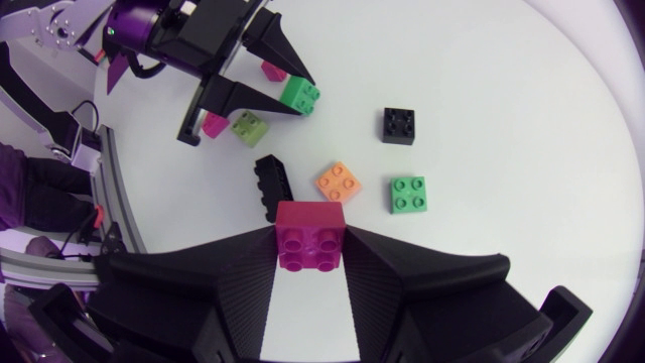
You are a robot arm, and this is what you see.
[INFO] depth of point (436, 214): 194 mm.
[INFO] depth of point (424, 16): 260 mm.
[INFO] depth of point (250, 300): 61 mm.
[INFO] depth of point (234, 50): 162 mm.
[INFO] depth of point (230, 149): 269 mm.
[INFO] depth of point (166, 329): 28 mm.
